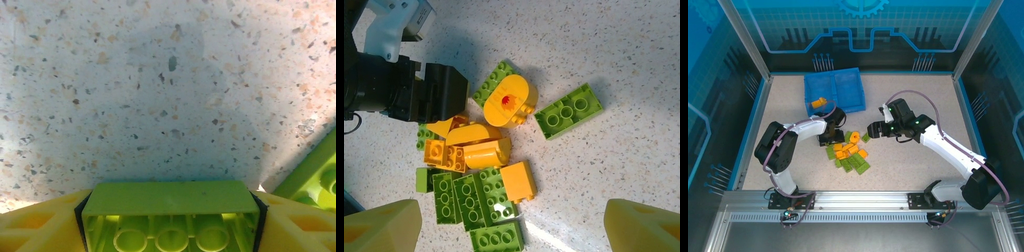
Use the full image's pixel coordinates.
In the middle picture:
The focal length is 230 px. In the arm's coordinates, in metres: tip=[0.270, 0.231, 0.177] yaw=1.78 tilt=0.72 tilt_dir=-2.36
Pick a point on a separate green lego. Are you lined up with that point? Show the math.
Separate green lego: at (568, 111)
Where the gripper would land if lowered straight down: (579, 175)
Error right in the picture ≈ -0.005 m
Error up in the picture ≈ 0.067 m
Picture right, in the arm's axes = (cos(yaw), sin(yaw)) = (cos(1.78), sin(1.78)) = (-0.208, 0.978)
Picture up, in the arm's axes = (-sin(yaw), cos(yaw)) = (-0.978, -0.208)
Move = error right * picture right + error up * picture up = -0.005 * (-0.208, 0.978) + 0.067 * (-0.978, -0.208) = (-0.064, -0.019) m
New position = tip + move = (0.270, 0.231) + (-0.064, -0.019) = (0.206, 0.212) m
Length of the move = sqrt((-0.064)^2 + (-0.019)^2) = 0.067 m
Lined up (within 0.02 m)? 0.067 >= 0.02, so no
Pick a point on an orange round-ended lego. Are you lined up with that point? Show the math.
Orange round-ended lego: at (509, 102)
Where the gripper would land if lowered straight down: (579, 175)
Error right in the picture ≈ -0.065 m
Error up in the picture ≈ 0.079 m
Picture right, in the arm's axes = (cos(yaw), sin(yaw)) = (cos(1.78), sin(1.78)) = (-0.208, 0.978)
Picture up, in the arm's axes = (-sin(yaw), cos(yaw)) = (-0.978, -0.208)
Move = error right * picture right + error up * picture up = -0.065 * (-0.208, 0.978) + 0.079 * (-0.978, -0.208) = (-0.064, -0.080) m
New position = tip + move = (0.270, 0.231) + (-0.064, -0.080) = (0.206, 0.151) m
Length of the move = sqrt((-0.064)^2 + (-0.080)^2) = 0.102 m
Lined up (within 0.02 m)? 0.102 >= 0.02, so no
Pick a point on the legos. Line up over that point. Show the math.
Legos: at (491, 151)
Where the gripper would land if lowered straight down: (579, 175)
Error right in the picture ≈ -0.088 m
Error up in the picture ≈ 0.026 m
Picture right, in the arm's axes = (cos(yaw), sin(yaw)) = (cos(1.78), sin(1.78)) = (-0.208, 0.978)
Picture up, in the arm's axes = (-sin(yaw), cos(yaw)) = (-0.978, -0.208)
Move = error right * picture right + error up * picture up = -0.088 * (-0.208, 0.978) + 0.026 * (-0.978, -0.208) = (-0.007, -0.091) m
New position = tip + move = (0.270, 0.231) + (-0.007, -0.091) = (0.263, 0.140) m
Length of the move = sqrt((-0.007)^2 + (-0.091)^2) = 0.091 m
Lined up before the move (within 0.02 m)? 0.091 >= 0.02, so no
